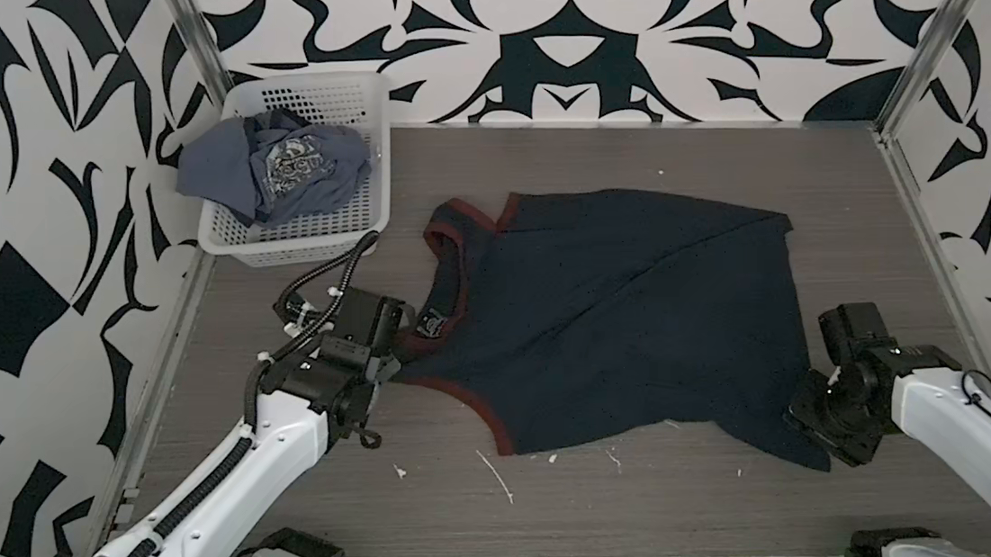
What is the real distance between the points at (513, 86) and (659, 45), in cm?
26.5
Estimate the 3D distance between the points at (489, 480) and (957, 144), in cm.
88.7
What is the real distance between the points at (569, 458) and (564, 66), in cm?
64.9
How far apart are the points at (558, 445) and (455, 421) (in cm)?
13.9
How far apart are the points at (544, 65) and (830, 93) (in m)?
0.521
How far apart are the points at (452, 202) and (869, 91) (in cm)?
77.2
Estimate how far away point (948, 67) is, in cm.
111.9
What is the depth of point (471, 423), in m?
0.901
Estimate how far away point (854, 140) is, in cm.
124.9
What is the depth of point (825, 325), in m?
0.758
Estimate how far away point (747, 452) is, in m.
0.876
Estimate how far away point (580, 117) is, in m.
1.269
